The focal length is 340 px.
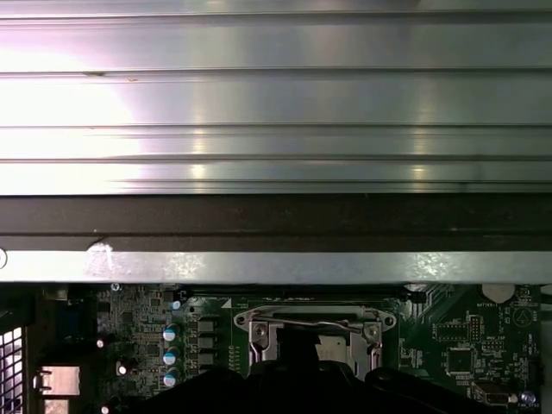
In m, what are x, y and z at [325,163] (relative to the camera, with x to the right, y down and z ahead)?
(0.034, -0.033, 0.237)

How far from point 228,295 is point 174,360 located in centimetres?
5.2

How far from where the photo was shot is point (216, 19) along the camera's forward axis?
223 mm

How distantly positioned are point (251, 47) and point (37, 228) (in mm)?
192

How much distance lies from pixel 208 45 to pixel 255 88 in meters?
0.042

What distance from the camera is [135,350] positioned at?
8.69 inches

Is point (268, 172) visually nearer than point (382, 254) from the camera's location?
No

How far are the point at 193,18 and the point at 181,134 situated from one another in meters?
0.077

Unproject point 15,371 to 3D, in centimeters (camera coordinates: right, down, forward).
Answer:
(-14.0, 8.6, 18.1)

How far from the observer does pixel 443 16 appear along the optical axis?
0.218 metres

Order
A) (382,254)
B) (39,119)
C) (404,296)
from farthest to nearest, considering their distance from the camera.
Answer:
(39,119) > (404,296) > (382,254)

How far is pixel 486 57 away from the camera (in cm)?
21.9

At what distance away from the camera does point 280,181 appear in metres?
0.239

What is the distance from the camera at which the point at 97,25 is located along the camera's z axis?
227mm

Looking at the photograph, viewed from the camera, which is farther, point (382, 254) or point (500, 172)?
point (500, 172)

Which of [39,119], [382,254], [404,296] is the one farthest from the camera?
[39,119]

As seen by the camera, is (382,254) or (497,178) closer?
(382,254)

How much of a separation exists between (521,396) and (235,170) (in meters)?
0.235

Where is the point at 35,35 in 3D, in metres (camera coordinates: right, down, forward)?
(-0.163, -0.119, 0.229)

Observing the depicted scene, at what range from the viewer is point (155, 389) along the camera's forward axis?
21.9 centimetres

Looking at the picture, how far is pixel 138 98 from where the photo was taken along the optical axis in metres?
0.231

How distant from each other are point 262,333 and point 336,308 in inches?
1.93

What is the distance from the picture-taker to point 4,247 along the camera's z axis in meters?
0.071
